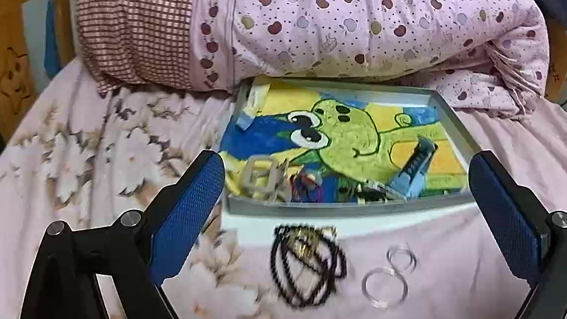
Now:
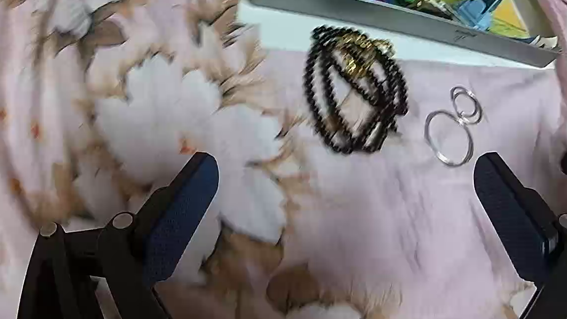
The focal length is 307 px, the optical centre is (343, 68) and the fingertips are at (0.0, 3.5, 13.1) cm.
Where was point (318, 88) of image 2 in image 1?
[279, 270]
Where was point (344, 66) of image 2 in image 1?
[297, 252]
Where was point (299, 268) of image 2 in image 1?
out of view
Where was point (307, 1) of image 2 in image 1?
[267, 210]
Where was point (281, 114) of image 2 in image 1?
[256, 288]
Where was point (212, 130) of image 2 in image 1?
[212, 299]
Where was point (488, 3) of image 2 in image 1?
[412, 174]
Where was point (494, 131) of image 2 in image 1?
[429, 273]
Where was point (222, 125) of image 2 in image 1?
[219, 296]
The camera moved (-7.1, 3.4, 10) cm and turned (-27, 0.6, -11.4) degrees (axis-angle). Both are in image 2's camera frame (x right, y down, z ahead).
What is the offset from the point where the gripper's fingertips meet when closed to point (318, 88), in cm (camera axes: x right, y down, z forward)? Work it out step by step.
Match in image 1: (279, 270)
Lens distortion: too large to triangulate
Estimated depth ≈ 19.8 cm
Right of the camera = (x - centre x) · depth / focal length = (318 - 343) · 19.8 / 307 = -1.6 cm
Down from the camera = (y - centre y) · depth / focal length = (88 - 68) · 19.8 / 307 = 1.3 cm
From the fingertips = (right, down, depth) - fingertips = (-1.6, 1.3, 19.8) - (0.0, 3.5, 13.1) = (-1.6, -2.2, 6.7) cm
Between the fingers? no
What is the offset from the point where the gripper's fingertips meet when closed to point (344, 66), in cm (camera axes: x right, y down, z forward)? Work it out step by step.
Match in image 1: (297, 252)
Lens distortion: too large to triangulate
Estimated depth ≈ 21.5 cm
Right of the camera = (x - centre x) · depth / focal length = (344 - 343) · 21.5 / 307 = 0.1 cm
Down from the camera = (y - centre y) · depth / focal length = (66 - 68) · 21.5 / 307 = -0.1 cm
From the fingertips = (right, down, depth) - fingertips = (0.1, -0.1, 21.5) - (0.0, 3.5, 13.1) = (0.1, -3.6, 8.4) cm
Between the fingers? no
